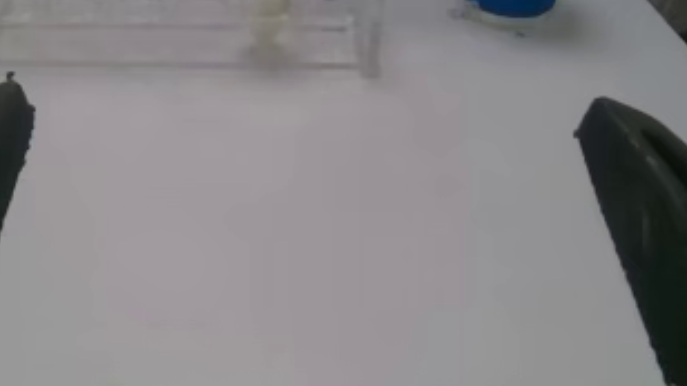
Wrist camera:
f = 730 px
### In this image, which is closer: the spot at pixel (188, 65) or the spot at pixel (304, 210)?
spot at pixel (304, 210)

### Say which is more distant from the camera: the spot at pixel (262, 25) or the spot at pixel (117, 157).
spot at pixel (262, 25)

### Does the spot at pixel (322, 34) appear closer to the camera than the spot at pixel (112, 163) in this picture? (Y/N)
N

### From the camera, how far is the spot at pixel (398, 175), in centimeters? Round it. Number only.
35

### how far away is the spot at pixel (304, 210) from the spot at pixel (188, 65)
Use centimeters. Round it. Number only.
13

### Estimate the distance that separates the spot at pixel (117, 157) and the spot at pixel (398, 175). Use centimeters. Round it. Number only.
14

